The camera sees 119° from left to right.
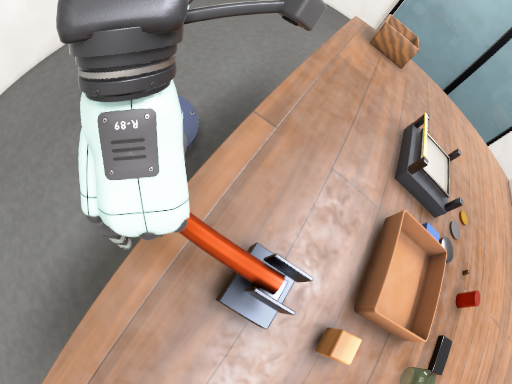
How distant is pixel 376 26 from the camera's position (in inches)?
108.49

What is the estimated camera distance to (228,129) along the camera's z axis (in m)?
1.43

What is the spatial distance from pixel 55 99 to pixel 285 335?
175.5 cm

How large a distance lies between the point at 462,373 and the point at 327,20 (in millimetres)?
3500

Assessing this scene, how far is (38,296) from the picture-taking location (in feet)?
2.53

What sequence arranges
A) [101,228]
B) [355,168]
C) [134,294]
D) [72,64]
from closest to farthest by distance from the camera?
[101,228] → [134,294] → [355,168] → [72,64]

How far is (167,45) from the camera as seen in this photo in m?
0.10

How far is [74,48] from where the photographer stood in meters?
0.08

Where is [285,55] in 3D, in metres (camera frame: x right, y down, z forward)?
(0.255, -1.179, 1.905)

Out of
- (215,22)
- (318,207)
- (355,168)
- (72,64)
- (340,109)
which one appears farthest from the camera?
(215,22)

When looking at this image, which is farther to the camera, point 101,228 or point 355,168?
point 355,168

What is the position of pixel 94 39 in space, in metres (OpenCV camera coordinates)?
(-0.071, -0.067, 0.078)

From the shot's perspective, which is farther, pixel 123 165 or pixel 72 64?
pixel 72 64

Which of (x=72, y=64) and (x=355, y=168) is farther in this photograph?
(x=72, y=64)

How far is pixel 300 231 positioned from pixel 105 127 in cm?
35.4

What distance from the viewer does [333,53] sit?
69.0cm

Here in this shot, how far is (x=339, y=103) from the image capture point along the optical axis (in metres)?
0.58

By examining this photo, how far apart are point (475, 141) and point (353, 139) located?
99.5 cm

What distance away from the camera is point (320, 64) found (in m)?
0.63

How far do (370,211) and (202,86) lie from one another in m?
1.39

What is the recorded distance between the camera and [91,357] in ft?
0.79

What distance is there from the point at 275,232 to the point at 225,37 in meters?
1.96

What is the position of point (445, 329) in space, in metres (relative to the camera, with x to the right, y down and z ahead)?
(0.486, 0.353, 0.433)
